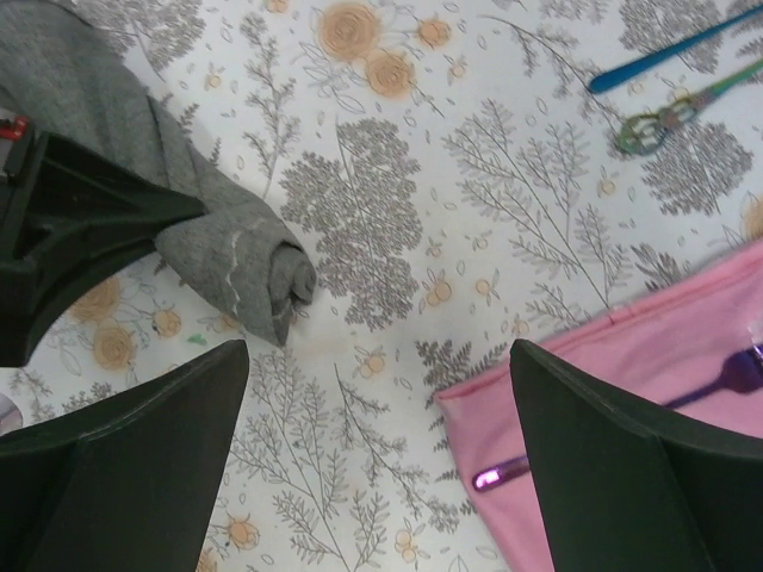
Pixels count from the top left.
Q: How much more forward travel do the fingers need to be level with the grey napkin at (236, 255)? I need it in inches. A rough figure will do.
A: 3in
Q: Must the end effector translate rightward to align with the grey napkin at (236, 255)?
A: no
